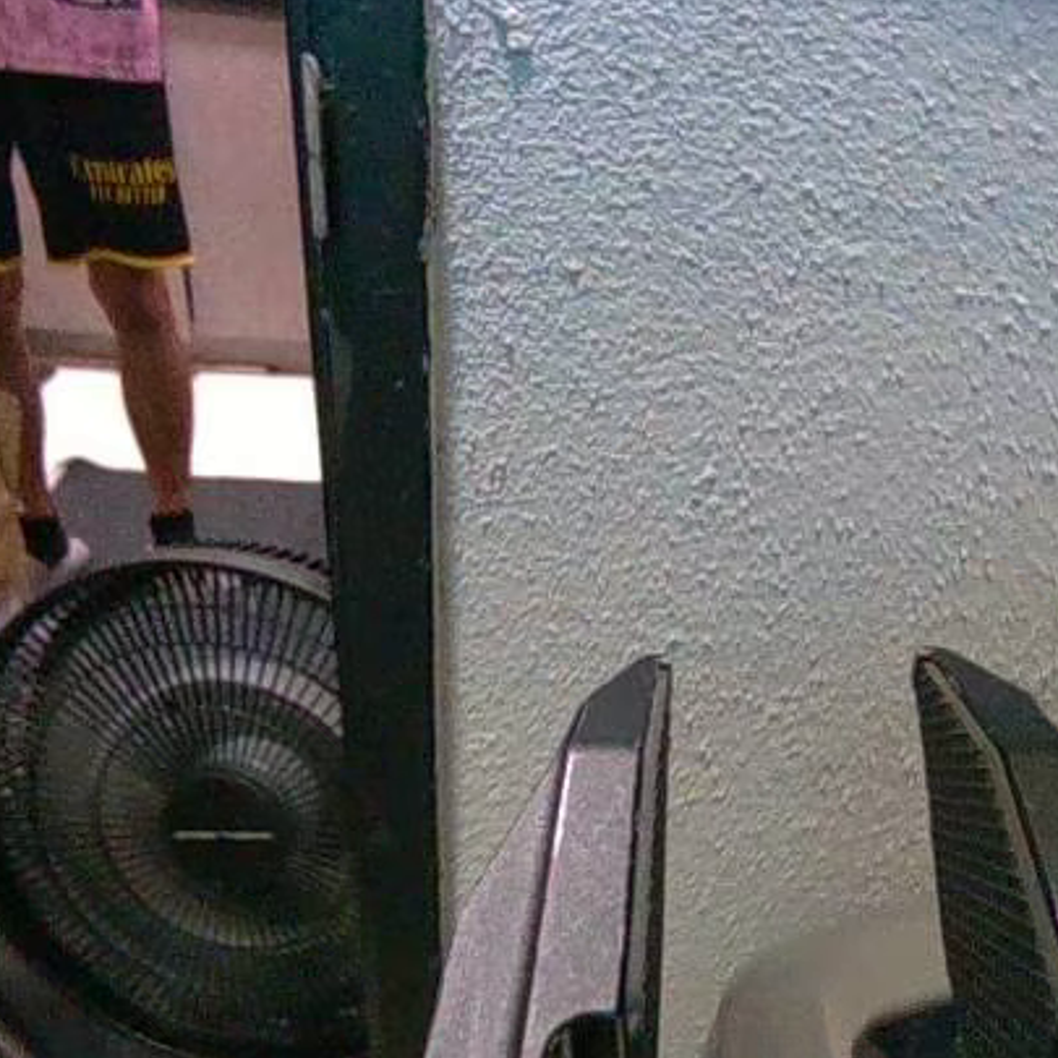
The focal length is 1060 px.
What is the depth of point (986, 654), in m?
0.278
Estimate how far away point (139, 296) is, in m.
1.345
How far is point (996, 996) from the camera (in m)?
0.079
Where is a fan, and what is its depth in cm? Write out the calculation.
Pixel: (165, 808)
Opposite edges: (126, 563), (173, 1049)
Apparent span = √((173 − 126)² + (1049 − 563)²) = 488 px
Actual span ≈ 29.5 cm
Distance = focal length × actual span ÷ apparent span = 1060 × 29.5 ÷ 488 = 64.1 cm
